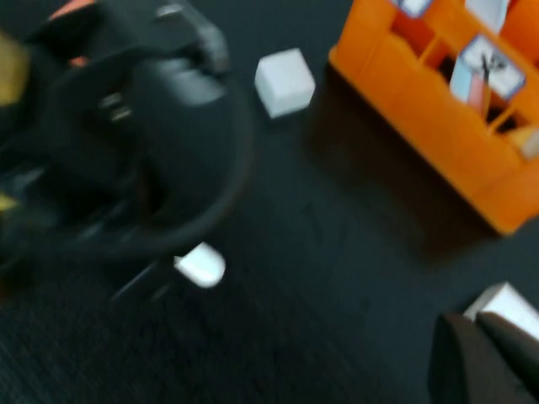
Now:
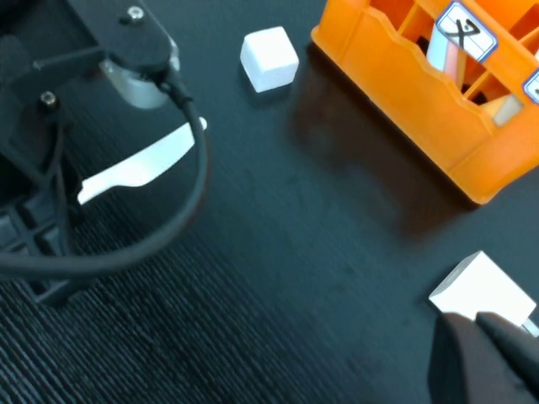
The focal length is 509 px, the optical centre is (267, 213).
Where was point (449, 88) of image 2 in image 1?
[473, 119]
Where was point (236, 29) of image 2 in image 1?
[252, 52]
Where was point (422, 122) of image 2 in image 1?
[445, 149]
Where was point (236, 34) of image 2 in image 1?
[252, 57]
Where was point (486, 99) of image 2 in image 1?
[512, 128]
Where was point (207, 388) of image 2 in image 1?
out of view
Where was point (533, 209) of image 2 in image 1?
out of view
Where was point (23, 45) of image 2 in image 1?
moved
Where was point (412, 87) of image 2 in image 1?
[434, 115]
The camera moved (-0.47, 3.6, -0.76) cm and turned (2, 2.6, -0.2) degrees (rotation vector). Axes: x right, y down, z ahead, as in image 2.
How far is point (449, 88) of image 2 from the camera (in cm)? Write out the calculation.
In image 1: (473, 119)
Lens distortion: small
Without the rotation = (473, 119) rotated by (-2, -2.6, 0.2) degrees = (446, 139)
Shift in y = 139 - 88 = 51 px
Pixels from centre = 139 - 213 = -74 px
Depth = (focal length * move down - pixels from centre * move ahead) / shift = (509 * 3.6 - (-74) * (-0.76)) / 51 = (1832.4 - 56.24) / 51 = 1776.16 / 51 = 34.8 cm
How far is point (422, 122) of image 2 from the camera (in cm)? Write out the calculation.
In image 1: (445, 149)
Lens distortion: small
Without the rotation = (445, 149) rotated by (-2, -2.6, 0.2) degrees = (419, 168)
Shift in y = 168 - 122 = 46 px
Pixels from centre = 168 - 213 = -45 px
Depth = (focal length * move down - pixels from centre * move ahead) / shift = (509 * 3.6 - (-45) * (-0.76)) / 46 = (1832.4 - 34.2) / 46 = 1798.2 / 46 = 39.1 cm
